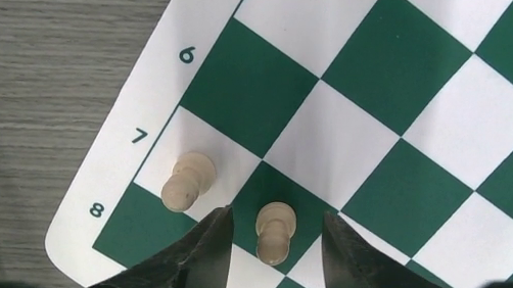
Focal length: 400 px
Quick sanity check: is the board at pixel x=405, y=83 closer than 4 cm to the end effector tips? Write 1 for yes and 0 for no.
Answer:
0
